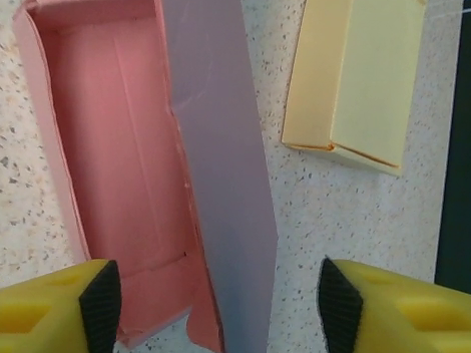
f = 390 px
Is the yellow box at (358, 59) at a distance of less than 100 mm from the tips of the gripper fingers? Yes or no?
no
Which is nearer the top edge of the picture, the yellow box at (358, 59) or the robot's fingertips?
the yellow box at (358, 59)
